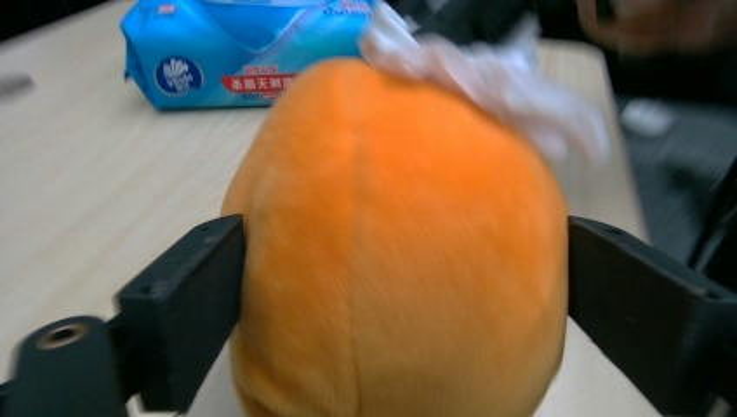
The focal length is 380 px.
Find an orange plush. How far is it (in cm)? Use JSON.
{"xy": [395, 195], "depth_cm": 7.5}
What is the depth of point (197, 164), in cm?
26.0
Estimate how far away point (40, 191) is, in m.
0.24
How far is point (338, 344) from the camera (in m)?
0.07
